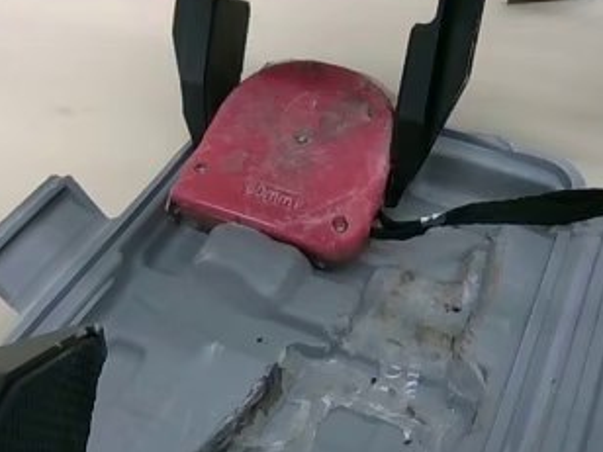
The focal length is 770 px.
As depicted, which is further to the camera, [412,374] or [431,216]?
[431,216]

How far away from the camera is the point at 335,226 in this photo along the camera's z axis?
21.5cm

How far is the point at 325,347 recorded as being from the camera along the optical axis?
0.640 ft

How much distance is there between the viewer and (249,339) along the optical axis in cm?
19.9

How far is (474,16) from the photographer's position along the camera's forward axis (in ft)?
0.696

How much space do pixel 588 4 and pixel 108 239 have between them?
0.831 ft

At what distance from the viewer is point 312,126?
23.3 centimetres

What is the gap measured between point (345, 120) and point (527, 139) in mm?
79

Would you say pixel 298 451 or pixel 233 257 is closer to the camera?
pixel 298 451

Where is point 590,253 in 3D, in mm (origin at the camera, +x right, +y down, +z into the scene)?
(81, 8, 215)

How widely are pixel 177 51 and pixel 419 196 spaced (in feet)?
0.286

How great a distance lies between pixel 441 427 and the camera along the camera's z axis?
17.5cm

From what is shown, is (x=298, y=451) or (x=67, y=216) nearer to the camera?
(x=298, y=451)

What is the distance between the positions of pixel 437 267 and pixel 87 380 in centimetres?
13.8

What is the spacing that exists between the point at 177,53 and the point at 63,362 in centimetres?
16.8

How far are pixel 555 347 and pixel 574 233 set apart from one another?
44 mm

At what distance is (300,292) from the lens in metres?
0.209

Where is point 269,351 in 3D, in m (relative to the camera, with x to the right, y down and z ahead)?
(-0.009, 0.032, 0.195)

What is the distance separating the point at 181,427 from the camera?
17.4cm

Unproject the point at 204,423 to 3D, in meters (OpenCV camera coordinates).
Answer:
(-0.023, 0.046, 0.174)

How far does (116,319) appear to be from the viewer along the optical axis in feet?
0.666
